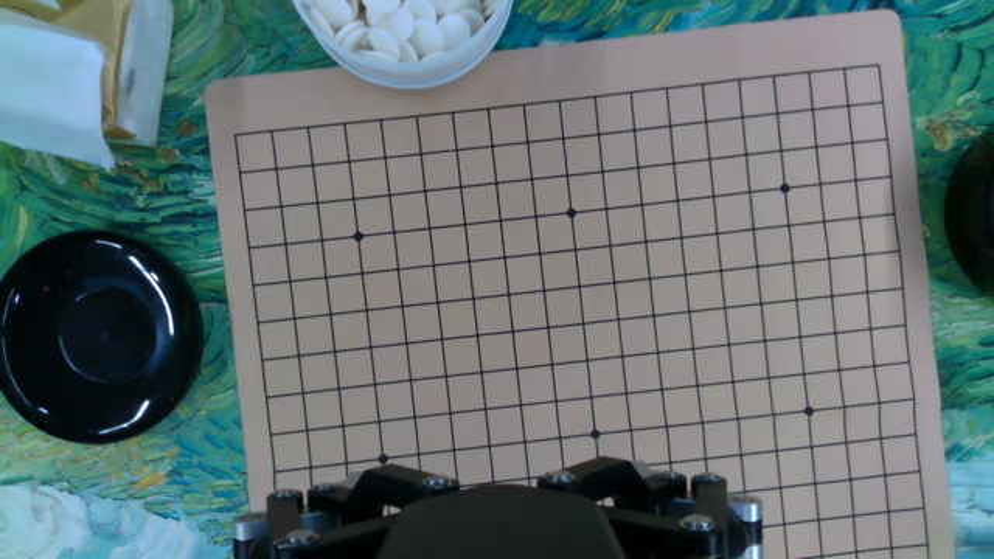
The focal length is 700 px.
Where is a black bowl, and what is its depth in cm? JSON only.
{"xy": [101, 326], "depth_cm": 44.2}
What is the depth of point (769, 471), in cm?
45.3
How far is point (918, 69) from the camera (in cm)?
44.9
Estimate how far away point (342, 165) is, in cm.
44.6
